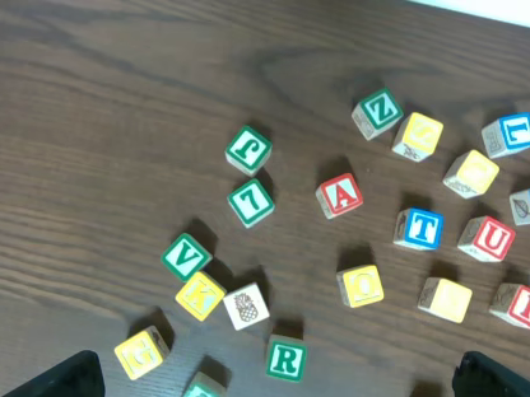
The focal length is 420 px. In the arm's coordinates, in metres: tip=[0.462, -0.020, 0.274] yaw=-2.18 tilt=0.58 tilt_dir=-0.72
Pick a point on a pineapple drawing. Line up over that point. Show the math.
Pineapple drawing: at (249, 312)
Spot straight below the gripper: (251, 305)
Error right in the image ≈ -0.002 m
Error up in the image ≈ -0.006 m
Image right, in the arm's axes = (cos(yaw), sin(yaw)) = (cos(-2.18), sin(-2.18)) = (-0.572, -0.820)
Image up, in the arm's axes = (-sin(yaw), cos(yaw)) = (0.820, -0.572)
Move = error right · image right + error up · image up = -0.002 · (-0.572, -0.820) + (-0.006) · (0.820, -0.572) = (-0.004, 0.005) m
Target = tip + move = (0.462, -0.020) + (-0.004, 0.005) = (0.458, -0.015) m
Length of the move = √((-0.004)² + 0.005²) = 0.006 m
Lined up already (within 0.02 m)? 0.006 < 0.02, so yes
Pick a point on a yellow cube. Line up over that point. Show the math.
Yellow cube: at (200, 294)
Spot straight below the gripper: (251, 305)
Error right in the image ≈ -0.042 m
Error up in the image ≈ 0.009 m
Image right, in the arm's axes = (cos(yaw), sin(yaw)) = (cos(-2.18), sin(-2.18)) = (-0.572, -0.820)
Image up, in the arm's axes = (-sin(yaw), cos(yaw)) = (0.820, -0.572)
Move = error right · image right + error up · image up = -0.042 · (-0.572, -0.820) + 0.009 · (0.820, -0.572) = (0.031, 0.029) m
Target = tip + move = (0.462, -0.020) + (0.031, 0.029) = (0.493, 0.009) m
Length of the move = √(0.031² + 0.029²) = 0.042 m
Lined up already (within 0.02 m)? 0.042 ≥ 0.02, so no
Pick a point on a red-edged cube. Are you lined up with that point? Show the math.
Red-edged cube: at (339, 195)
Spot straight below the gripper: (251, 305)
Error right in the image ≈ 0.073 m
Error up in the image ≈ 0.094 m
Image right, in the arm's axes = (cos(yaw), sin(yaw)) = (cos(-2.18), sin(-2.18)) = (-0.572, -0.820)
Image up, in the arm's axes = (-sin(yaw), cos(yaw)) = (0.820, -0.572)
Move = error right · image right + error up · image up = 0.073 · (-0.572, -0.820) + 0.094 · (0.820, -0.572) = (0.035, -0.114) m
Target = tip + move = (0.462, -0.020) + (0.035, -0.114) = (0.497, -0.134) m
Length of the move = √(0.035² + (-0.114)²) = 0.119 m
Lined up (within 0.02 m)? 0.119 ≥ 0.02, so no
